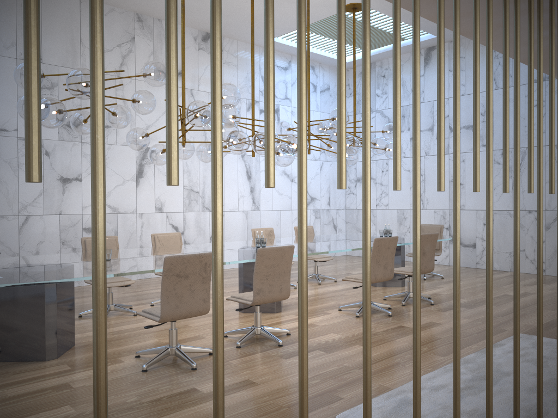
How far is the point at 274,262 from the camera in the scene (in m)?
4.84

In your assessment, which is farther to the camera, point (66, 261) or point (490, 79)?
point (66, 261)

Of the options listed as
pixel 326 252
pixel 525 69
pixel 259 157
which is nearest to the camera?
pixel 326 252

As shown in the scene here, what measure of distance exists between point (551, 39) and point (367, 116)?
4.68 feet

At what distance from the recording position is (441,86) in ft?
5.01

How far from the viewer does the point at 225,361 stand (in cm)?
436

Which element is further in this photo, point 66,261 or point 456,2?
point 66,261

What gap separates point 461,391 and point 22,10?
27.0 feet

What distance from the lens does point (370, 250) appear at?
1.28 m

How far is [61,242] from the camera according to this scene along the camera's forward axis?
816cm

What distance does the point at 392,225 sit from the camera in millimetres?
11951

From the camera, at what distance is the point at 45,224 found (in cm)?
799

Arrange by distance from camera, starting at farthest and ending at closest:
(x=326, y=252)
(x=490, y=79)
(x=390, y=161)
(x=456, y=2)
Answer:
(x=390, y=161) > (x=326, y=252) > (x=490, y=79) > (x=456, y=2)

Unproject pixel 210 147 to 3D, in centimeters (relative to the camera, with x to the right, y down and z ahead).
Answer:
(-90, -81, 632)

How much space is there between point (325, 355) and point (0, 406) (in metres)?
2.65

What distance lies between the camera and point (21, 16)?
7.73 m

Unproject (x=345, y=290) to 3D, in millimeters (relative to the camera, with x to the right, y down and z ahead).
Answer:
(1069, 1324, 7805)

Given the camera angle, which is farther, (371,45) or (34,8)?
(371,45)

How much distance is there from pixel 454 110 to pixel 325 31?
31.0ft

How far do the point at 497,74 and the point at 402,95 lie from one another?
2.30 m

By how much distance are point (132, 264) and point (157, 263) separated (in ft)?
0.78

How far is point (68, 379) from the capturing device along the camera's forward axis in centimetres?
395

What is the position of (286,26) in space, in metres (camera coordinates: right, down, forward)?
(0.15, -3.69, 9.79)
